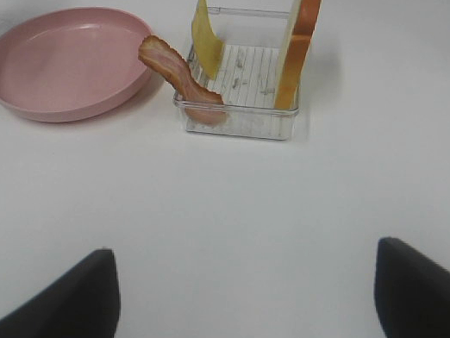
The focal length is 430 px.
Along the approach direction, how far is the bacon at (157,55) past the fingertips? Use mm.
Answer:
356 millimetres
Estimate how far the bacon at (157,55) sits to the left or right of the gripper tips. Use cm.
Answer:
7.8 centimetres left
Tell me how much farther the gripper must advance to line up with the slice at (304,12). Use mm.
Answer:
348 millimetres
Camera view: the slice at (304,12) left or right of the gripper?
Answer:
Right
